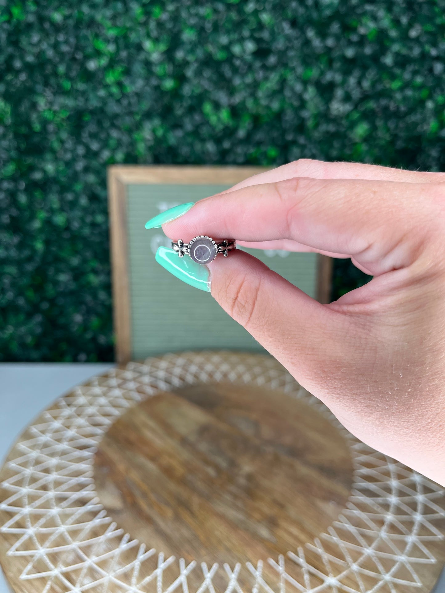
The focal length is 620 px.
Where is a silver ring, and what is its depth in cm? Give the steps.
Location: (203, 248)
Edges: (172, 248), (235, 247)
Apparent size = sqrt((235 - 172)^2 + (248 - 247)^2) = 63 px
Physical size ≈ 1.9 cm
Depth = focal length * physical size / apparent size = 620 * 1.9 / 63 = 18.7 cm
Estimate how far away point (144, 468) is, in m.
0.230
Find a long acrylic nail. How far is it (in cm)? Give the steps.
Location: (184, 268)
Edges: (156, 251), (210, 284)
Apparent size = sqrt((210 - 156)^2 + (284 - 251)^2) = 63 px
Physical size ≈ 2.1 cm
Depth = focal length * physical size / apparent size = 620 * 2.1 / 63 = 20.7 cm
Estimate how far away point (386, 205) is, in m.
0.158
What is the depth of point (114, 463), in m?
0.231
